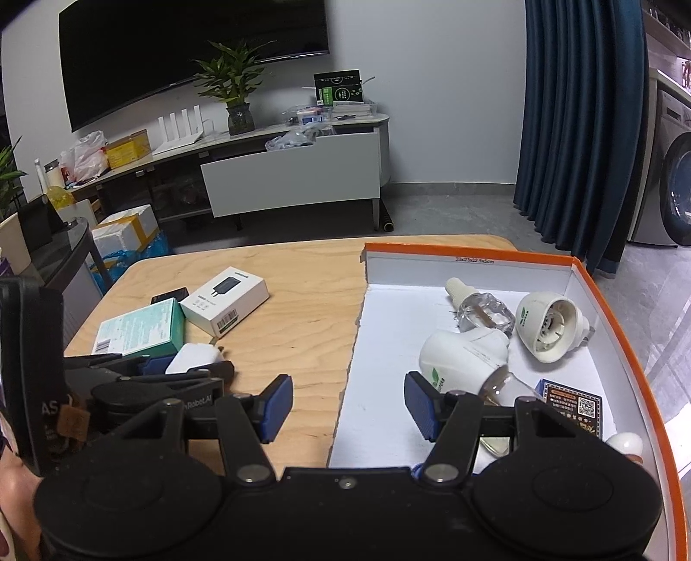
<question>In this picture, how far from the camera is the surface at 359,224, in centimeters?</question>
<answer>around 131.3 centimeters</answer>
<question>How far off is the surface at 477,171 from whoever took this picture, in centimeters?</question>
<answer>around 144.7 centimeters</answer>
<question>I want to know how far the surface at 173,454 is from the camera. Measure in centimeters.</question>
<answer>around 5.6 centimeters</answer>
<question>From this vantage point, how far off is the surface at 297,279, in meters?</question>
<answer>around 0.360 meters</answer>
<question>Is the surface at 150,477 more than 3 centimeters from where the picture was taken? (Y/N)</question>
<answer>Y</answer>
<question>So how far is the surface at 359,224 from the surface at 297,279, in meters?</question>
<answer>around 1.005 meters</answer>
